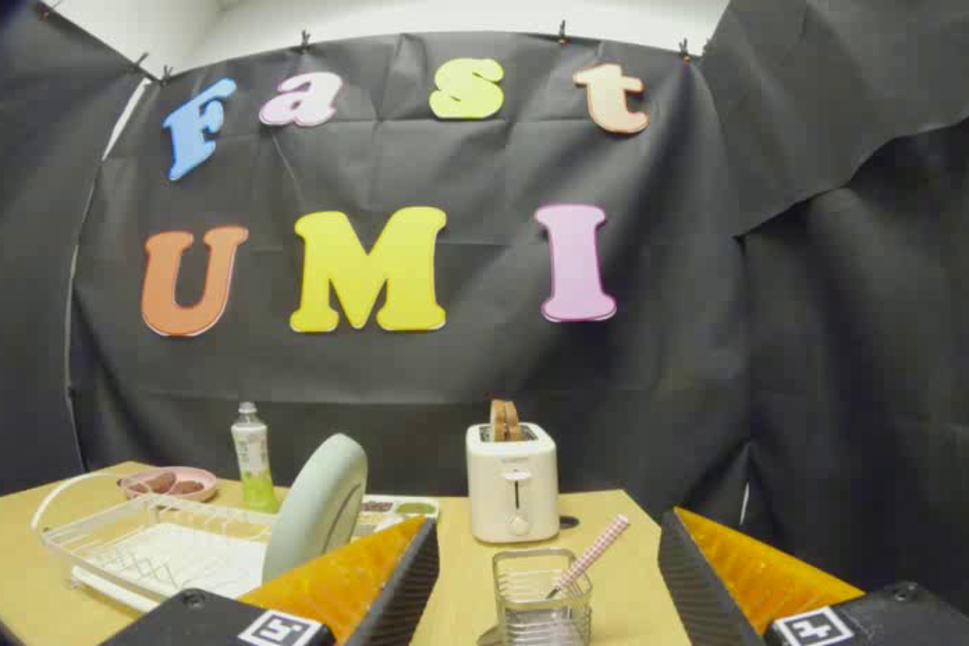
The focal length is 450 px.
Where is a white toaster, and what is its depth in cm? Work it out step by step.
Location: (511, 482)
Edges: (468, 485), (556, 480)
Size in the image = sqrt((556 - 468)^2 + (485 - 480)^2) = 88 px
Physical size ≈ 11.8 cm
Distance from the camera = focal length * physical size / size in the image = 450 * 11.8 / 88 = 60.3 cm
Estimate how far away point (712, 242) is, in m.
1.045
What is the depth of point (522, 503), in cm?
56.7
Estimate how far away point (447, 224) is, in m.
0.964
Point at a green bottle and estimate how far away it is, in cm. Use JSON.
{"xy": [252, 458], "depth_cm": 58.5}
